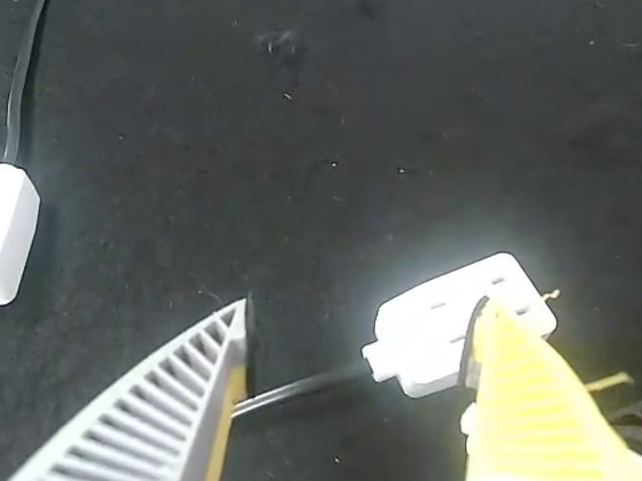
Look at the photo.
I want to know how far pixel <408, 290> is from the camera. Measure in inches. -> 8.5 inches.
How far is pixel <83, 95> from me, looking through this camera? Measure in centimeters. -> 27.3 centimeters.
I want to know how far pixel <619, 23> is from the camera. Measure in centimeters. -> 30.2 centimeters.
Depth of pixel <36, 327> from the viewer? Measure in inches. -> 8.2 inches.
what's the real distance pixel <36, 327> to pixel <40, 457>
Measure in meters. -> 0.139 meters.
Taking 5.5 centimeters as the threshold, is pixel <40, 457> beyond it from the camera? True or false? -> True.
